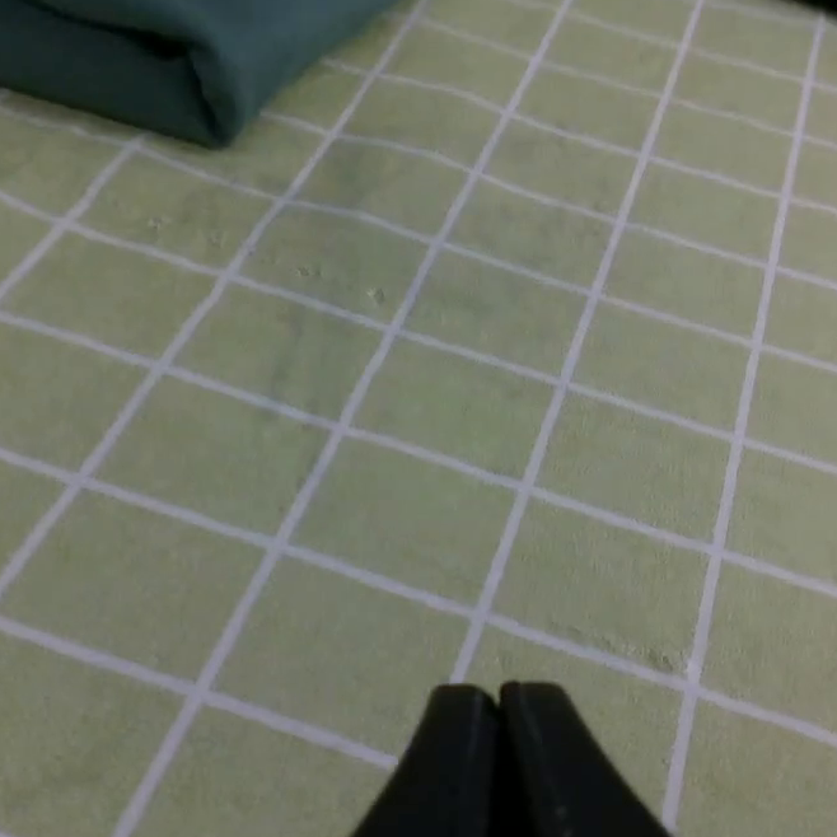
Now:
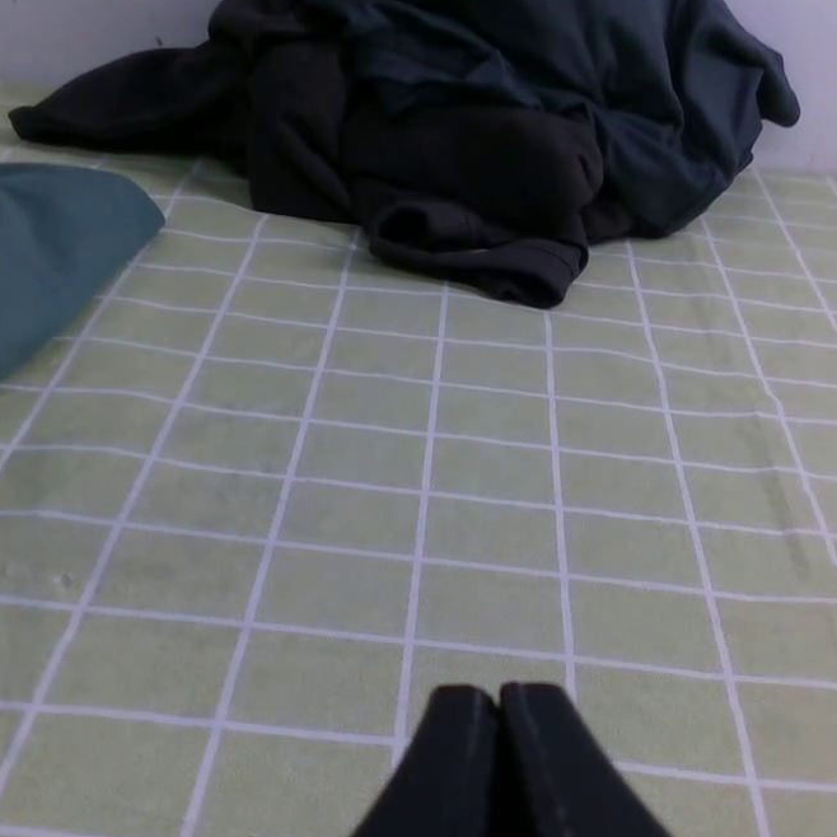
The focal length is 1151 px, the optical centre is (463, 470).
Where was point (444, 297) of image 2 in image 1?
[818, 29]
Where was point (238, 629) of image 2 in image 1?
[553, 386]
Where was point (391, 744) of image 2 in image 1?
[709, 551]
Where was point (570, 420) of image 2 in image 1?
out of view
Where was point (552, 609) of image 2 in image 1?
out of view
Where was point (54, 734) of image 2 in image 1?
[358, 462]
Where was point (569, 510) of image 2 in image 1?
out of view
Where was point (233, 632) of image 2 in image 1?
[547, 389]
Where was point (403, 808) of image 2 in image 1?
on the gripper
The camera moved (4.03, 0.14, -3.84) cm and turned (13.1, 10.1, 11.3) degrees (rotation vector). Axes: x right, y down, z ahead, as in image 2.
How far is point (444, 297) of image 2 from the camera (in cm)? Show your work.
Match in image 1: (818, 29)
Lens distortion: small
With the camera's turn undone = (818, 29) rotated by (-13.1, -10.1, -11.3) degrees = (532, 283)
Disparity in x = 532 − 444 = 88 px
Pixels from centre = 532 − 463 = 69 px
Depth = (focal length × move right − pixels from centre × move ahead) ÷ disparity = (1151 × 4.03 − 69 × (-3.84)) ÷ 88 = (4638.53 − (-264.96)) ÷ 88 = 4903.49 ÷ 88 = 55.7 cm
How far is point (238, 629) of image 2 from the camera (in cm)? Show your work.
Match in image 1: (553, 386)
Lens distortion: small
With the camera's turn undone = (553, 386) rotated by (-13.1, -10.1, -11.3) degrees = (358, 654)
Disparity in x = 358 − 238 = 120 px
Pixels from centre = 358 − 463 = -105 px
Depth = (focal length × move right − pixels from centre × move ahead) ÷ disparity = (1151 × 4.03 − (-105) × (-3.84)) ÷ 120 = (4638.53 − 403.2) ÷ 120 = 4235.33 ÷ 120 = 35.3 cm
